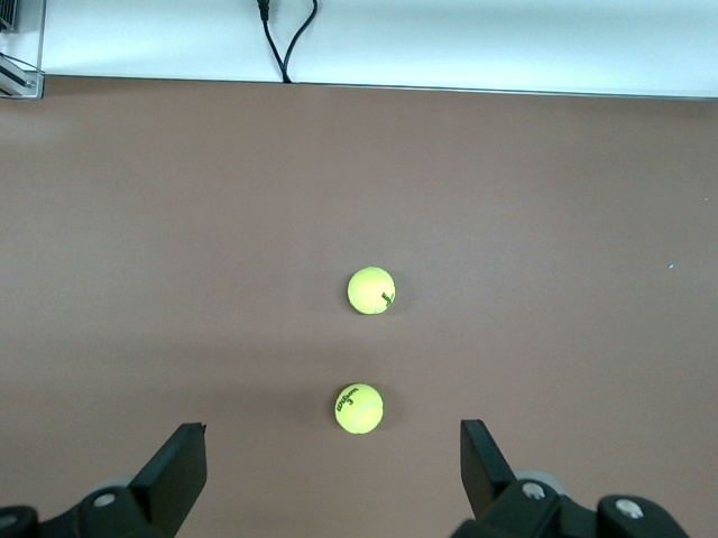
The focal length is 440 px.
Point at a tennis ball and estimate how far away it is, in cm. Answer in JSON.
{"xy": [360, 406], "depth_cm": 58.7}
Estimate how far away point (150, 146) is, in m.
0.674
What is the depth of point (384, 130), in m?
0.673
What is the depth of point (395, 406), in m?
0.645
